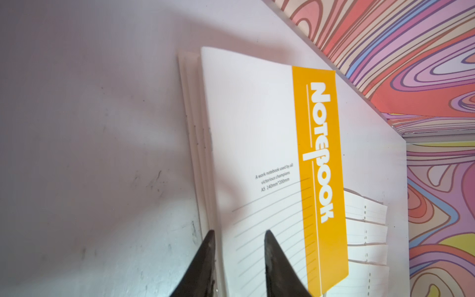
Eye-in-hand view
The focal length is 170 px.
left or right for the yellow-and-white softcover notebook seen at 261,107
Right
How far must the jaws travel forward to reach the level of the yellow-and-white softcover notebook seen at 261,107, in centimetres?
~6.1 cm
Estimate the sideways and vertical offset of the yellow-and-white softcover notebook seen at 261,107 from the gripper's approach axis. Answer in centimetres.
1.7 cm to the right; 5.6 cm up
